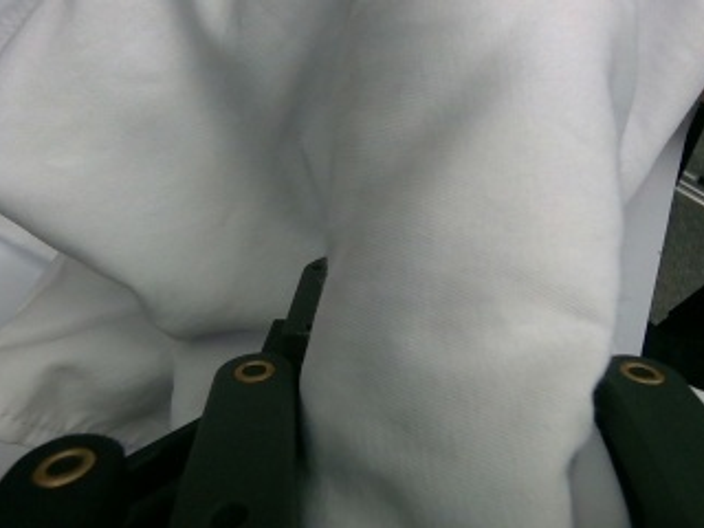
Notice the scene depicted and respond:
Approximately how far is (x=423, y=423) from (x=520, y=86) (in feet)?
0.15

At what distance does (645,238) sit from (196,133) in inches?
13.04

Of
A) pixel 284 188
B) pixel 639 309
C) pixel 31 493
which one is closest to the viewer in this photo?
pixel 31 493

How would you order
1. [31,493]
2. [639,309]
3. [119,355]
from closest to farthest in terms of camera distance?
[31,493] < [119,355] < [639,309]

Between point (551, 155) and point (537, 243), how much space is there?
0.040ft

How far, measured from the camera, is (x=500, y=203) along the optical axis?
0.06 m

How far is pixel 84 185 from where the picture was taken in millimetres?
120

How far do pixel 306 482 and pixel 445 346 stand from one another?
0.096ft

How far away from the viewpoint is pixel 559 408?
5.9 cm

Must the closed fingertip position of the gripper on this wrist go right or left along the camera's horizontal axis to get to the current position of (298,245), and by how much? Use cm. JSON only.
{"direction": "left", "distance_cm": 3.2}

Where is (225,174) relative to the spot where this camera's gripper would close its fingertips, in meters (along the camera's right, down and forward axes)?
(-0.052, -0.033, 0.026)

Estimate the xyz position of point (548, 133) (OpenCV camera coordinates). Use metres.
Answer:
(0.027, -0.018, 0.063)

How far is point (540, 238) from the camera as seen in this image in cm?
6.1

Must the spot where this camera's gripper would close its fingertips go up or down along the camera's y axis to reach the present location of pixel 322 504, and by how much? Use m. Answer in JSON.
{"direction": "down", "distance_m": 0.026}

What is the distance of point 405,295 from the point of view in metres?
0.06

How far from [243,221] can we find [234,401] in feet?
0.28

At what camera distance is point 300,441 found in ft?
0.23

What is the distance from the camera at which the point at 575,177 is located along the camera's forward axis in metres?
0.06

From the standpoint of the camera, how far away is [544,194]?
0.201 feet

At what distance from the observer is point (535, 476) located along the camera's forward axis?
0.06 metres

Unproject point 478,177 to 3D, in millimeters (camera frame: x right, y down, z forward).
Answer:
(17, -12, 63)

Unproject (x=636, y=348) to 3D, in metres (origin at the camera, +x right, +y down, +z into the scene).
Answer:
(0.186, 0.055, 0.301)

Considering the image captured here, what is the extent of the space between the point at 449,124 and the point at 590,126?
0.065 ft

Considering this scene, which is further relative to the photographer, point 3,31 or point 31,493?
point 3,31

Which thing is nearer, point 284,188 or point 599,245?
point 599,245

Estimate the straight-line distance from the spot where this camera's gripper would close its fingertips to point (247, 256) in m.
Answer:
0.06

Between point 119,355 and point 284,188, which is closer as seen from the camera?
point 284,188
